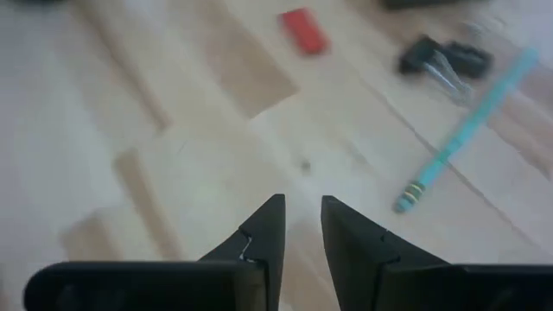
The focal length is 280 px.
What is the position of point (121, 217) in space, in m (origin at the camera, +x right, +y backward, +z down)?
(-0.092, -0.164, 0.036)

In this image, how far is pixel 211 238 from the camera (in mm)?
160

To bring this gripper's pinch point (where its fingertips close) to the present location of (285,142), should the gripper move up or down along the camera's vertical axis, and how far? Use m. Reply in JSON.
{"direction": "up", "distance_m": 0.028}

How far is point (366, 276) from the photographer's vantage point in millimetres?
66

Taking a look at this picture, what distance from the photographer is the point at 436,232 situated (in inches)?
6.39

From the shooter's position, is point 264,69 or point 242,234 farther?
point 264,69

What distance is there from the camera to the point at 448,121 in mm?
193

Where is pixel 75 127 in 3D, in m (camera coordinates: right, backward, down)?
(-0.137, -0.188, -0.020)

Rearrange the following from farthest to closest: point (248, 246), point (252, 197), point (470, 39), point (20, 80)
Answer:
1. point (470, 39)
2. point (20, 80)
3. point (252, 197)
4. point (248, 246)

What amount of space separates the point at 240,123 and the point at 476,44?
19.9 centimetres

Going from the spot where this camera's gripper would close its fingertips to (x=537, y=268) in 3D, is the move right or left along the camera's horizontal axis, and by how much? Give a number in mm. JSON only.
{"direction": "right", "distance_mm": 22}

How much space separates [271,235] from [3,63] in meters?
0.262

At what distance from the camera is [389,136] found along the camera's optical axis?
18.7 centimetres

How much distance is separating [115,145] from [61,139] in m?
0.037

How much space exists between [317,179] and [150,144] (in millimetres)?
110

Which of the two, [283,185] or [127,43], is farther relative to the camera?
[127,43]

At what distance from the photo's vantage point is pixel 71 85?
201 millimetres

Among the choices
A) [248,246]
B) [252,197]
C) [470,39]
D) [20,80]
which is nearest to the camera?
[248,246]

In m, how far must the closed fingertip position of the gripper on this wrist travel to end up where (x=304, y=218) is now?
0.059

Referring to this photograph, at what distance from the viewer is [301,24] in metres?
0.220

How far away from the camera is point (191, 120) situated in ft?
0.626

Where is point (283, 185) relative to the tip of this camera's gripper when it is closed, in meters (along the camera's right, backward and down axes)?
(-0.007, -0.064, -0.001)

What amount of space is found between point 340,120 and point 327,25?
90 millimetres

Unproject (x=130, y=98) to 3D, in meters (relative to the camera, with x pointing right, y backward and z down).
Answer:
(-0.104, -0.197, -0.041)

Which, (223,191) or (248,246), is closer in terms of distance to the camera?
(248,246)

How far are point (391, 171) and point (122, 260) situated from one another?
0.167 meters

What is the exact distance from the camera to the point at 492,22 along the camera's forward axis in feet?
0.763
